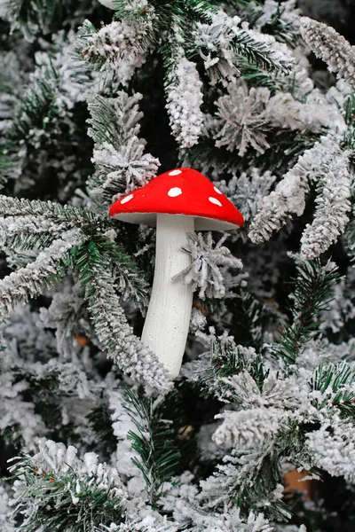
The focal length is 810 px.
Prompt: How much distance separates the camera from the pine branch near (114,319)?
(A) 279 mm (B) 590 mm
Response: B

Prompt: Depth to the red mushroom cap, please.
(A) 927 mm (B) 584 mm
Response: B

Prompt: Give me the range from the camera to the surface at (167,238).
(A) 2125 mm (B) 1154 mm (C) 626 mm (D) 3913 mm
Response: C

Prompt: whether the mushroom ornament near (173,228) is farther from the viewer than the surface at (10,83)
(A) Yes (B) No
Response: B

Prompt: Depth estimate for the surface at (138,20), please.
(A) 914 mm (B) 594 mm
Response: B

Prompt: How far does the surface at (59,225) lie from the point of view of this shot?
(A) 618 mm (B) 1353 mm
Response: A

